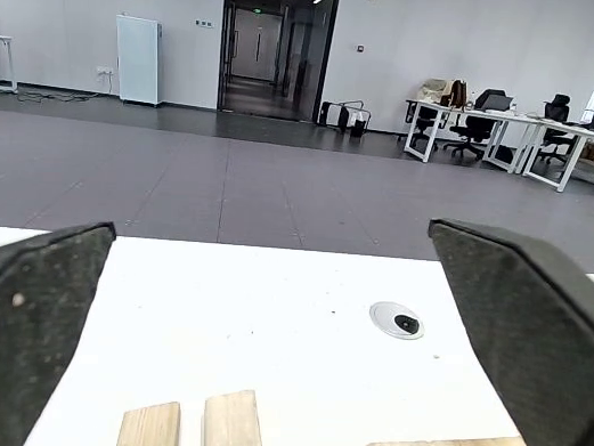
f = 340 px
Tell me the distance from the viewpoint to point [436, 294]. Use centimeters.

46.8 cm

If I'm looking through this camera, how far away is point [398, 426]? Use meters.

0.279 m

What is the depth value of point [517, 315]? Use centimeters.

6.5 cm

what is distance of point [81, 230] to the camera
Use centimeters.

8.4 cm

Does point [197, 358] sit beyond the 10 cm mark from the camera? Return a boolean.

true

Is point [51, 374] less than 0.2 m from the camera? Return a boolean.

true

